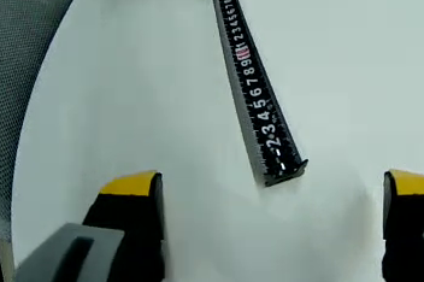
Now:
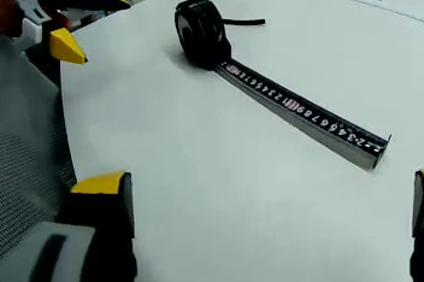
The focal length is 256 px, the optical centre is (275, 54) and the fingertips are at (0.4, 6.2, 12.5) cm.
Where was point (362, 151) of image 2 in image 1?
[263, 155]
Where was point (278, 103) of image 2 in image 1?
[232, 44]
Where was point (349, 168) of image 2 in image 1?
[246, 168]
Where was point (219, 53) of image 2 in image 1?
out of view
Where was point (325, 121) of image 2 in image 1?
[258, 90]
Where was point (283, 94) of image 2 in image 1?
[244, 37]
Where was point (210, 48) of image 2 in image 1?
out of view
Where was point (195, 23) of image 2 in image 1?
out of view
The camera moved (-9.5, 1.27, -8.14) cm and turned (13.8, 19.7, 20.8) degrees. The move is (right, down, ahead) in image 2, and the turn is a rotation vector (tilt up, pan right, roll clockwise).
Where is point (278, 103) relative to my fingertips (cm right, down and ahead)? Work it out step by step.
Same point in image 1: (232, 44)
Lens distortion: small
With the camera's turn undone = (232, 44) rotated by (-13.8, -19.7, -20.8) degrees = (142, 145)
Parallax in x = 142 - 278 = -136 px
Pixels from centre = 142 - 275 = -133 px
Depth = (focal length * move right - pixels from centre * move ahead) / parallax = (256 * (-9.5) - (-133) * (-8.14)) / (-136) = (-2432 - 1082.62) / (-136) = -3514.62 / (-136) = 25.8 cm
Right of the camera = (x - centre x) * depth / focal length = (278 - 275) * 25.8 / 256 = 0.3 cm
Down from the camera = (y - centre y) * depth / focal length = (103 - 54) * 25.8 / 256 = 4.9 cm
Offset = (right, down, depth) - fingertips = (0.3, 4.9, 25.8) - (0.4, 6.2, 12.5) = (-0.1, -1.3, 13.3) cm
Is that point where the fingertips would close? no
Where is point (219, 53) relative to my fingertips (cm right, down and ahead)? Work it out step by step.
Same point in image 1: out of view, so can't triangulate
Depth ~ 32.3 cm
Right of the camera = (x - centre x) * depth / focal length = (219 - 275) * 32.3 / 256 = -7.1 cm
Down from the camera = (y - centre y) * depth / focal length = (53 - 54) * 32.3 / 256 = -0.1 cm
Offset = (right, down, depth) - fingertips = (-7.1, -0.1, 32.3) - (0.4, 6.2, 12.5) = (-7.5, -6.3, 19.8) cm
Is that point where the fingertips would close? no
